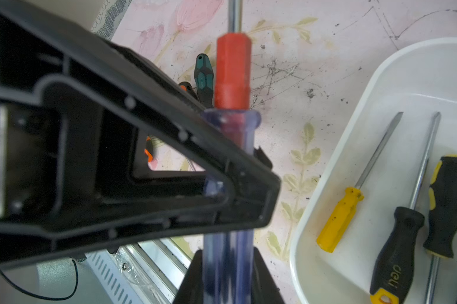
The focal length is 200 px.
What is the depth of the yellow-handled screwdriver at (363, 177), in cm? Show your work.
Real size ≈ 16.5 cm
Edges: (322, 249), (401, 111)
Apparent size = √((401 − 322)² + (249 − 111)²) = 159 px
Depth = focal length × real size / apparent size = 200 × 16.5 / 159 = 20.8 cm
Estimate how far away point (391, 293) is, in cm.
16.9
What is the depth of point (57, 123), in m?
0.055
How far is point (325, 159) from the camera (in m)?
0.242
